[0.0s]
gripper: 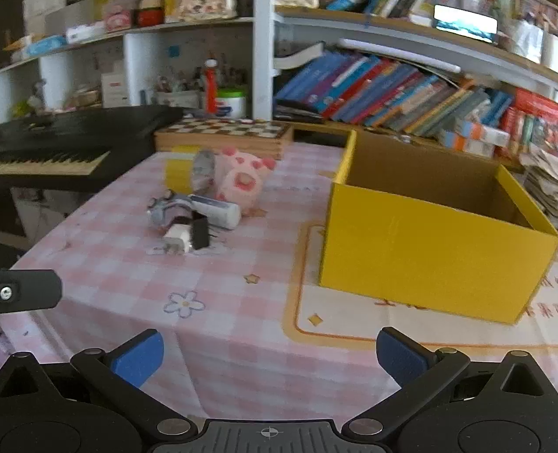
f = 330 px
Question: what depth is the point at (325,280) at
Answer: around 33.6 cm

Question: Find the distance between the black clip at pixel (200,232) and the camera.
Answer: around 38.1 cm

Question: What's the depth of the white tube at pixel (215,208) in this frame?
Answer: around 41.7 cm

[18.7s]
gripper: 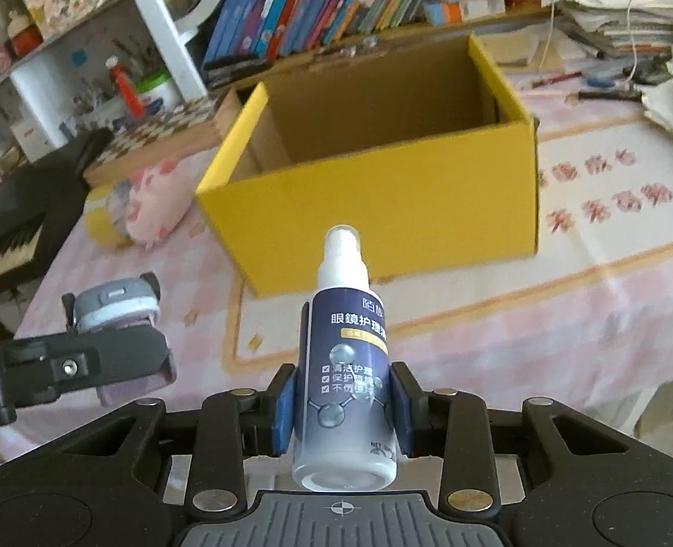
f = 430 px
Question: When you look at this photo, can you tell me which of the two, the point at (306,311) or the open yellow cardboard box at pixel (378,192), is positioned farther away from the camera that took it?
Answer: the open yellow cardboard box at pixel (378,192)

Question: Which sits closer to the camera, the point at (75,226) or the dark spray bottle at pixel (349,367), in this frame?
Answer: the dark spray bottle at pixel (349,367)

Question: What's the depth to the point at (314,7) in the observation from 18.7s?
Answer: around 70.8 cm

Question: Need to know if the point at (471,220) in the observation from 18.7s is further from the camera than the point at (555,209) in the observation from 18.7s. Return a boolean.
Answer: false

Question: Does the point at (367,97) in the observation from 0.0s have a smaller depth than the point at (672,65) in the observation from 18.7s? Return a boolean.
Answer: false

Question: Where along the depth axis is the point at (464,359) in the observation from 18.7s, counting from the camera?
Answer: around 28.8 cm

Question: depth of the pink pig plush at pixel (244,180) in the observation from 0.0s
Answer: around 43.2 cm

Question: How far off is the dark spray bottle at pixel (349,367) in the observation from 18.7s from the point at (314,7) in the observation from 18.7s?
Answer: around 78.6 cm

